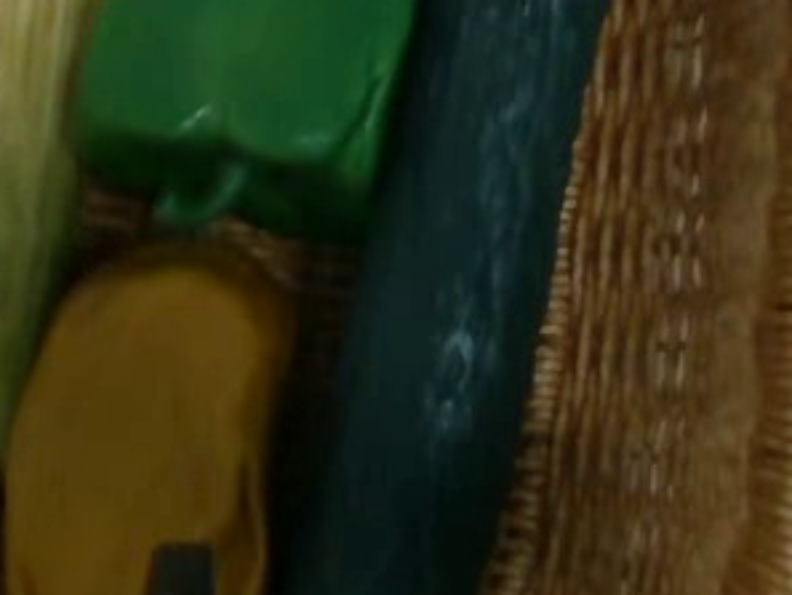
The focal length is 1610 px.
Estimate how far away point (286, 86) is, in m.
0.305
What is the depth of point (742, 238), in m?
0.312
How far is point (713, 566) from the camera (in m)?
0.299
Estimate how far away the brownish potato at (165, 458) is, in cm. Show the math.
Physical size ≈ 5.2 cm
Edges: (11, 440), (267, 471)
Size in the image = √((267 - 11)² + (471 - 440)²) = 258 px
Distance = focal length × physical size / size in the image = 1610 × 5.2 / 258 = 32.4 cm
